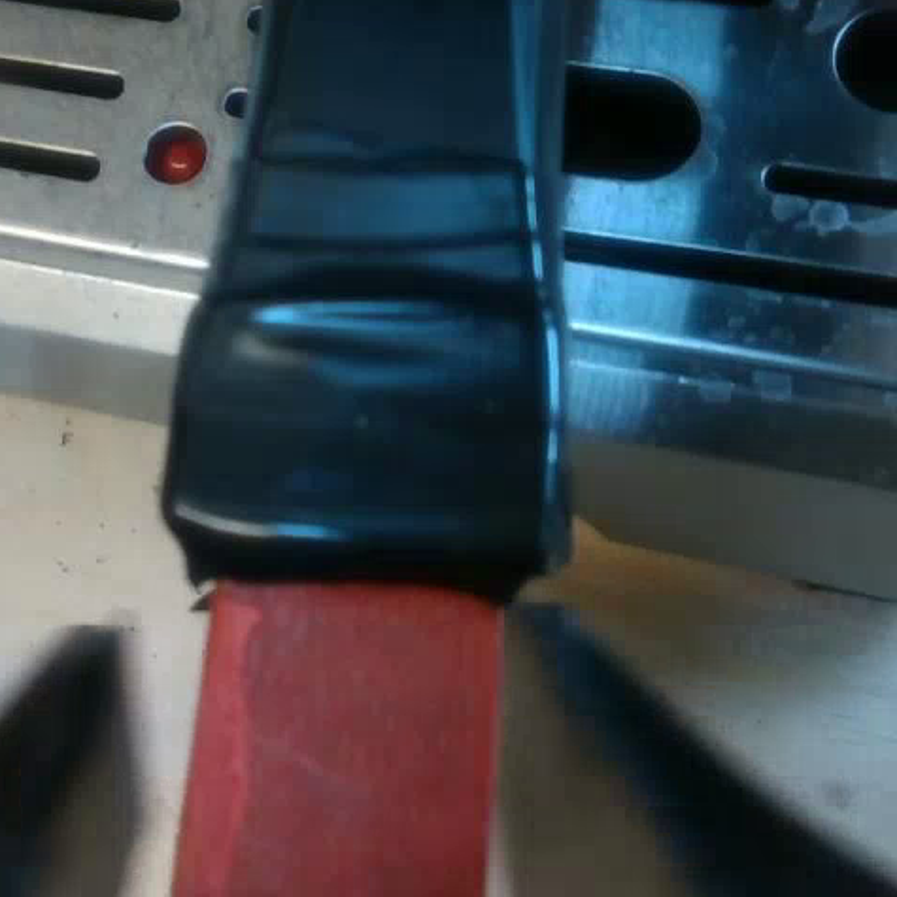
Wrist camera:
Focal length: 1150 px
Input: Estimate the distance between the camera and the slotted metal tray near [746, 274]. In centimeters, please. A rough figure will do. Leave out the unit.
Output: 18
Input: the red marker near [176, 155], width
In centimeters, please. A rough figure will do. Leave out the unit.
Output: 1
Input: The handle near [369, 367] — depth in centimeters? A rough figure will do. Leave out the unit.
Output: 8
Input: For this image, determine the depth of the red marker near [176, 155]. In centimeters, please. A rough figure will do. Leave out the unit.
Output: 20
